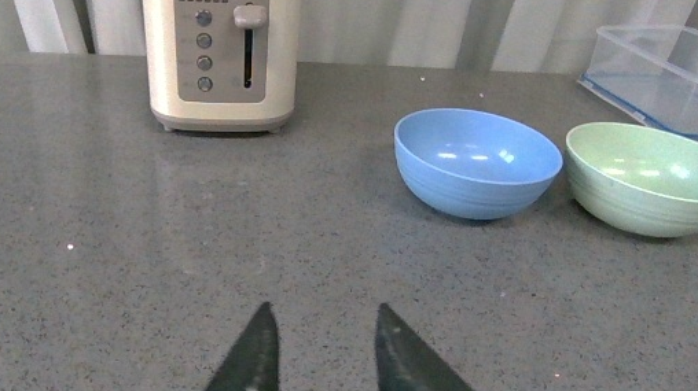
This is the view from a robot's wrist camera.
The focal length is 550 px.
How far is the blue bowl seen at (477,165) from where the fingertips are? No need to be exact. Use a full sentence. The straight-line distance between the gripper tips and the blue bowl is 45 cm.
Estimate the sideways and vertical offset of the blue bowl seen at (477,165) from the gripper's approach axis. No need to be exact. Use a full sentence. To line the gripper up with the blue bowl seen at (477,165) in its own frame, it should move 19 cm right and 15 cm down.
